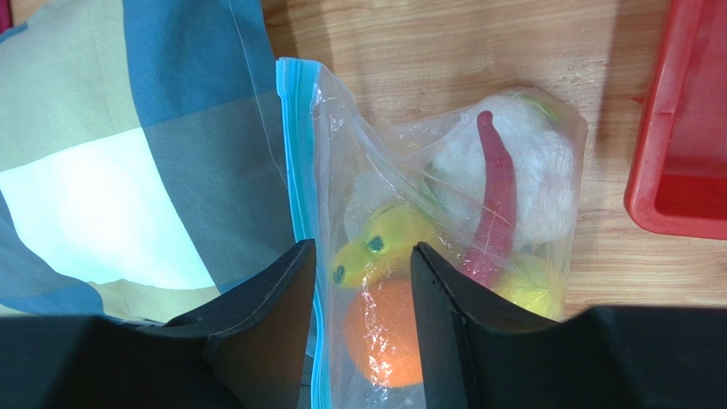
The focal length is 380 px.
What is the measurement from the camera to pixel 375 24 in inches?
12.76

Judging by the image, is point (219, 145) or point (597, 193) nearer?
point (219, 145)

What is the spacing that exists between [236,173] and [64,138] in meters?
0.14

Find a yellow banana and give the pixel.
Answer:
(388, 237)

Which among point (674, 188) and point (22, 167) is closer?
point (674, 188)

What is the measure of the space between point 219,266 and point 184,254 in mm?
30

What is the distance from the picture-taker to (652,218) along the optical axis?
231 mm

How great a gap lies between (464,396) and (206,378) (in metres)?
0.04

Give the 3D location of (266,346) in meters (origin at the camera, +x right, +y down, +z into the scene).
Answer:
(-0.019, 0.028, 0.074)

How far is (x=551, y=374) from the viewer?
40 millimetres

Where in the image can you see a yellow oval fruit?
(532,289)

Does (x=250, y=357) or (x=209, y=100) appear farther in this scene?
(x=209, y=100)

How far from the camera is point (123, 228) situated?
310 millimetres

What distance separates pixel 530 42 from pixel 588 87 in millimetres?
56

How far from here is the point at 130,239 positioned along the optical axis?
314 mm

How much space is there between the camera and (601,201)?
31.1 cm

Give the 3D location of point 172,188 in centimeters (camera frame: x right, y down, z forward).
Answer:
(-14.5, -1.2, 28.4)

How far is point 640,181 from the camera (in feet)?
0.74

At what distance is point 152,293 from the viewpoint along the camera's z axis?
0.35m
